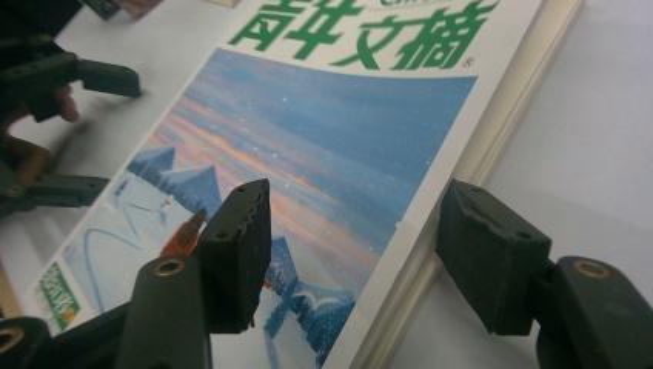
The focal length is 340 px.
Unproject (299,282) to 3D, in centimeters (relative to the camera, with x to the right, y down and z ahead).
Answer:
(-1.1, 3.9, 13.4)

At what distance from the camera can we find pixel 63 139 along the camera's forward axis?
0.980ft

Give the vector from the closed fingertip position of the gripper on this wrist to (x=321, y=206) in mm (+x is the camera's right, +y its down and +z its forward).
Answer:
(-11, 3, 33)

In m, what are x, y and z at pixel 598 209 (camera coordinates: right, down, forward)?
(0.089, 0.008, 0.108)

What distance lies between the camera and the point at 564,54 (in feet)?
0.442

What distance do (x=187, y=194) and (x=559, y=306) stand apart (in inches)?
6.77

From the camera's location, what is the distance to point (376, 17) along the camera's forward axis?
7.24 inches

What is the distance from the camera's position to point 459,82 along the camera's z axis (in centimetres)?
14.1

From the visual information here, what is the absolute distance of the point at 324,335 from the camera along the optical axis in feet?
0.397

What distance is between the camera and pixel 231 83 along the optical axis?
0.213 meters

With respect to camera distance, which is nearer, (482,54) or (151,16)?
(482,54)

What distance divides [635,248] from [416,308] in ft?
0.224

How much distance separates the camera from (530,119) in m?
0.130

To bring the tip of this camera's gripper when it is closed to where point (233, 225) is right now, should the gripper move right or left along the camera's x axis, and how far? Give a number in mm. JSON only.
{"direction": "left", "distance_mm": 30}

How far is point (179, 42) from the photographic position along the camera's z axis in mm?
280

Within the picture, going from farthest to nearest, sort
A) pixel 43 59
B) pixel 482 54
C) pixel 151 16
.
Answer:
pixel 151 16
pixel 43 59
pixel 482 54

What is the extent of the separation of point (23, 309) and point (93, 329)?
21.9 centimetres

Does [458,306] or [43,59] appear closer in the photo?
[458,306]

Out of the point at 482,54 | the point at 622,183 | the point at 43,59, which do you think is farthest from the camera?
the point at 43,59

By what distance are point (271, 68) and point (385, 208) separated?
0.122m

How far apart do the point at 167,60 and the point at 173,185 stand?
0.141m

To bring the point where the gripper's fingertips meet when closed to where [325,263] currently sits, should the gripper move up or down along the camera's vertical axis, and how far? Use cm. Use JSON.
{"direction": "down", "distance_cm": 2.5}

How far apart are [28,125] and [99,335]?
1.340 feet

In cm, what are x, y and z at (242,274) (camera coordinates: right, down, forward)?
(-1.8, 2.0, 7.4)

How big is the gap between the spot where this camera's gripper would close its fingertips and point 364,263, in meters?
0.027

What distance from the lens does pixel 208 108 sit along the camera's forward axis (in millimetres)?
211

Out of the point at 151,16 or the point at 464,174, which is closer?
the point at 464,174
